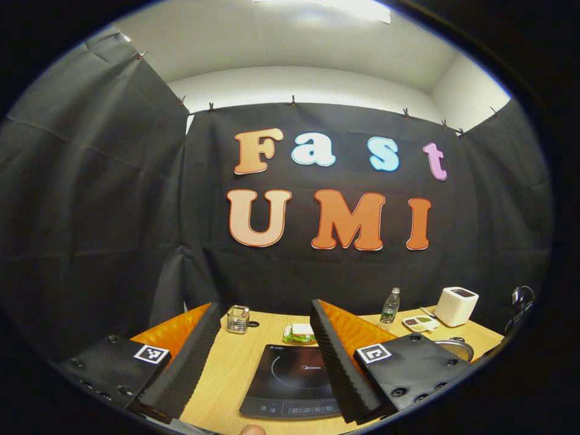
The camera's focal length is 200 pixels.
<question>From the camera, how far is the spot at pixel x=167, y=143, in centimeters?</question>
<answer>69.4 centimeters or so.</answer>
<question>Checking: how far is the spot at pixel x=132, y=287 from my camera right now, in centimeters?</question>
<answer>It's 47.4 centimeters away.</answer>
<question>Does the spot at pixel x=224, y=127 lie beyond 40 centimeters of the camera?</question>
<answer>Yes.</answer>
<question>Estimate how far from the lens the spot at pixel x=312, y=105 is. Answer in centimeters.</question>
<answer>Depth: 96.9 centimeters.</answer>
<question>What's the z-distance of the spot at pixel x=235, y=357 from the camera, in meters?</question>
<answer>Somewhere near 0.403 meters.</answer>
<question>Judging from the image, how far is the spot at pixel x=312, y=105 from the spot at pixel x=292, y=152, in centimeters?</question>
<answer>My estimate is 41.4 centimeters.</answer>
